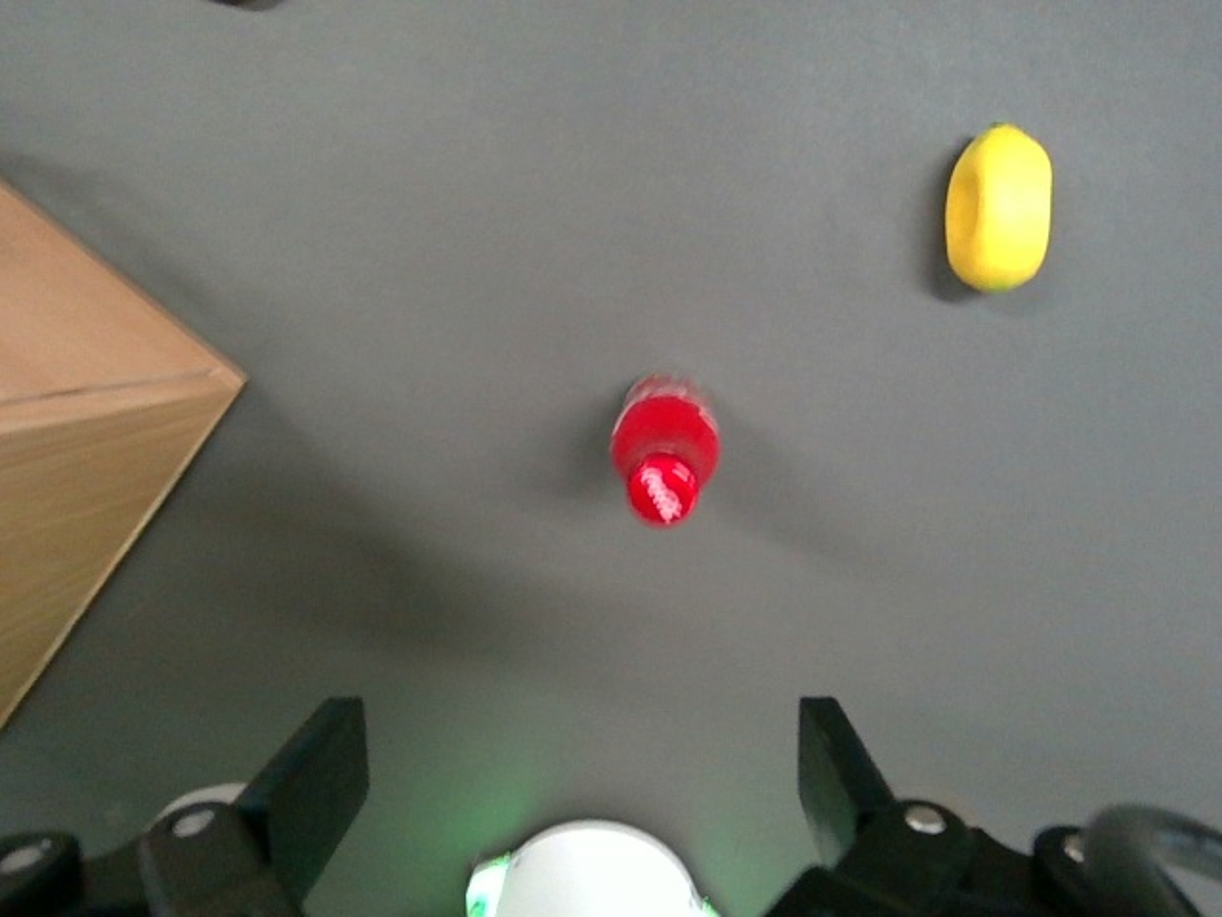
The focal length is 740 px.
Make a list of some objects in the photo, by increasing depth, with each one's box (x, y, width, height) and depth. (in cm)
1. red bottle: [611, 374, 109, 153], 30.2 cm
2. wooden box: [0, 183, 244, 543], 35.2 cm
3. yellow soap bar: [945, 124, 107, 168], 37.1 cm

